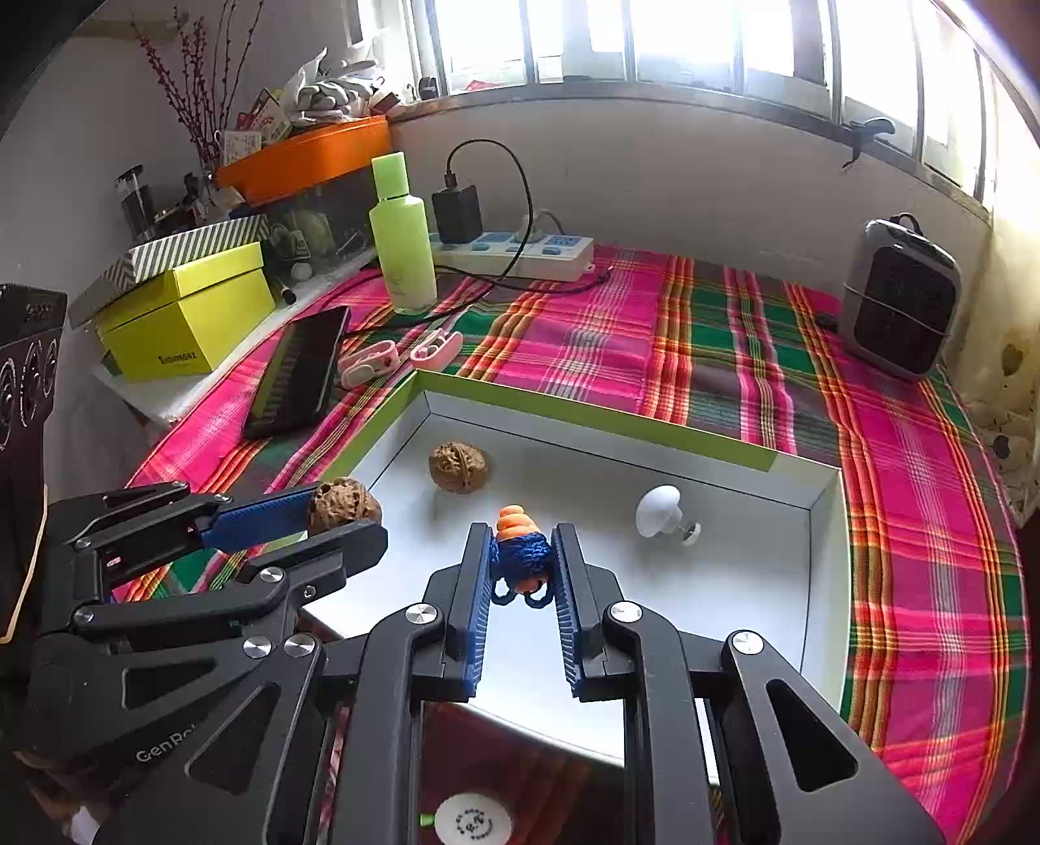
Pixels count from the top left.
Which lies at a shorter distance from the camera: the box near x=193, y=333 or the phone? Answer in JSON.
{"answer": "phone"}

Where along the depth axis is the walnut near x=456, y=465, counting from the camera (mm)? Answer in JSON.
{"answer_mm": 193}

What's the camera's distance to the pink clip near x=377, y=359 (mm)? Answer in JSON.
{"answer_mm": 283}

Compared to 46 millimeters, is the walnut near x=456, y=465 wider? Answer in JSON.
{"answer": false}

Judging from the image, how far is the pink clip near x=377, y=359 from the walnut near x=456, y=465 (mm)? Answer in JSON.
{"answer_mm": 138}

